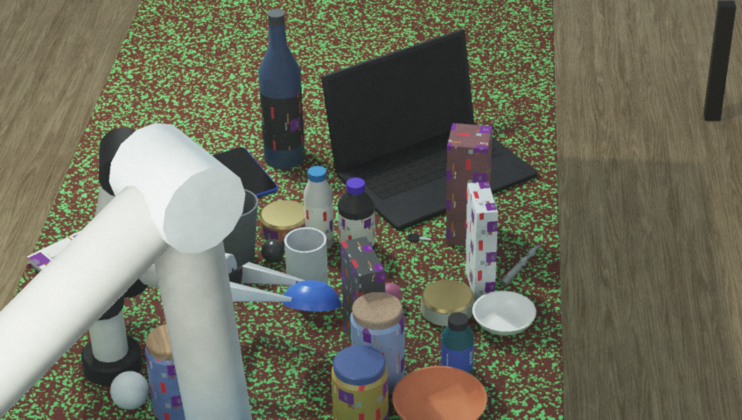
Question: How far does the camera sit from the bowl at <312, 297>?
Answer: About 7.5 ft

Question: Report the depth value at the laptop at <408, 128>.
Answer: About 9.3 ft

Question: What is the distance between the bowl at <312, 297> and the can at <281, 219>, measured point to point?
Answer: About 1.2 ft

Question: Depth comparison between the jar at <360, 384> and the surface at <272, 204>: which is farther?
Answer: The surface at <272, 204>

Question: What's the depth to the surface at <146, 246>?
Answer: About 5.6 ft

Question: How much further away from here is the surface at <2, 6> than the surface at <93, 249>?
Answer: About 9.9 ft

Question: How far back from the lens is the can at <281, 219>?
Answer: About 8.6 ft

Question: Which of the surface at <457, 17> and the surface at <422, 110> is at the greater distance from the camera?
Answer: The surface at <457, 17>

